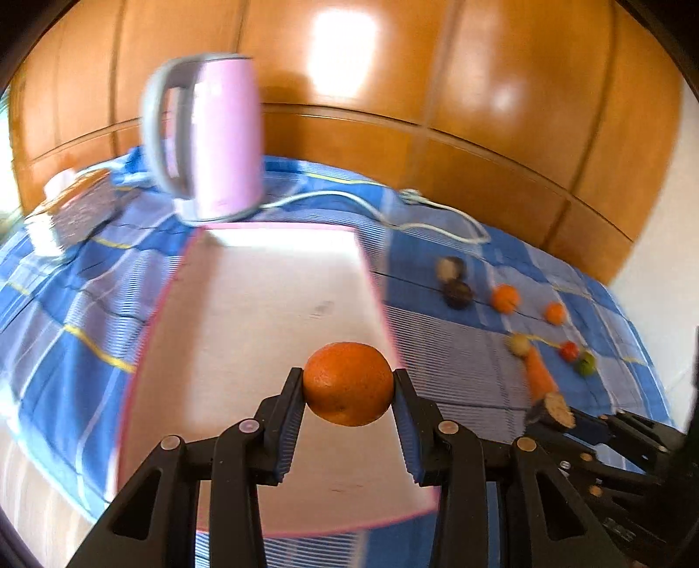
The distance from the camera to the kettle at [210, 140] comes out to 25.0 cm.
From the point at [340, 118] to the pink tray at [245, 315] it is 41.1 cm.
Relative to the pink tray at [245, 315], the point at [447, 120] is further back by 16.3 cm.
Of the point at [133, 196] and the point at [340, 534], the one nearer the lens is the point at [340, 534].
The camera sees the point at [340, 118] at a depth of 41.6 cm.
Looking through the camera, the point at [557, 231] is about 49.9 cm away.
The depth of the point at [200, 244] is 27.3 cm.
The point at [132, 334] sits 18.4 cm from the camera.
